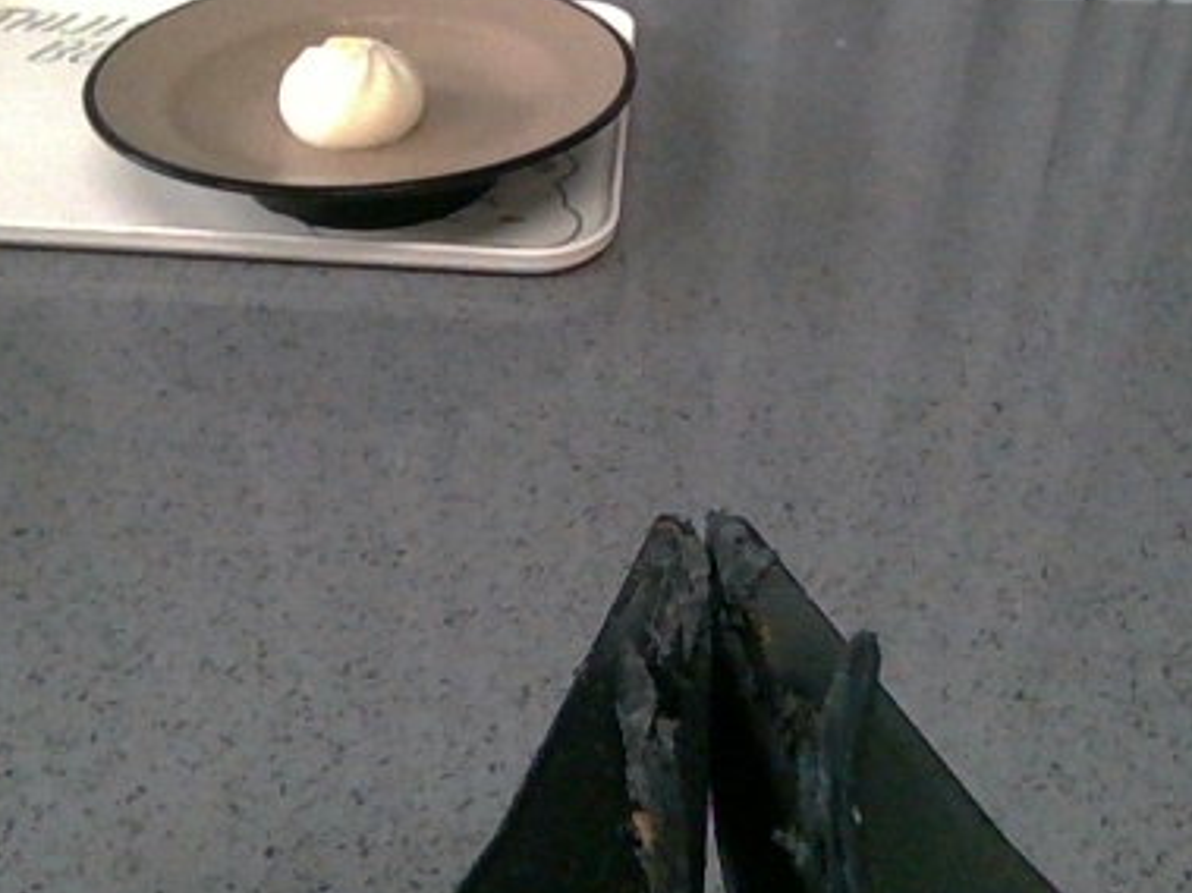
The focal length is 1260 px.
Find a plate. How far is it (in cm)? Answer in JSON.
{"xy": [523, 70], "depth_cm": 55.3}
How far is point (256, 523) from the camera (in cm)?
35.8
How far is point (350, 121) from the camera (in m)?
0.49
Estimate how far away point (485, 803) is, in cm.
28.1
